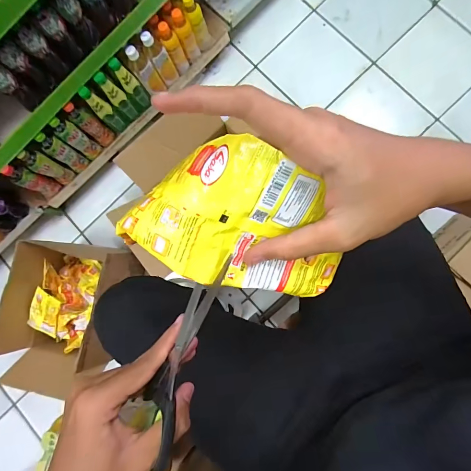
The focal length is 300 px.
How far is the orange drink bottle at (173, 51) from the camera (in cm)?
97.4
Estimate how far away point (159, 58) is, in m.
0.938
